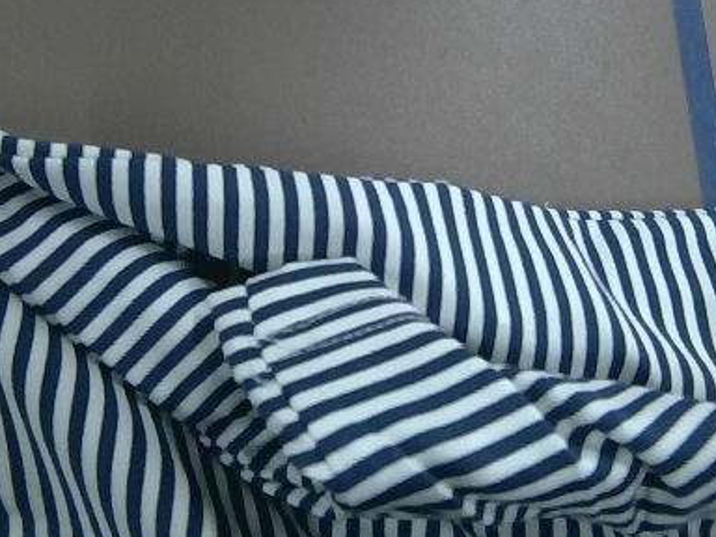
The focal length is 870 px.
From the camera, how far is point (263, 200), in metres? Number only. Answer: 0.200
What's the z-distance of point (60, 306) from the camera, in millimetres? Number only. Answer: 198
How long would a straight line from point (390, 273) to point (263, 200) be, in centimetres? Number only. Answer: 3.4
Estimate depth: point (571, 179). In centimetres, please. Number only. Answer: 24.2
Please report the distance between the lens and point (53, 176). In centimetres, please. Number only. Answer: 19.8
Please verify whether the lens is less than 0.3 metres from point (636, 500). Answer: yes
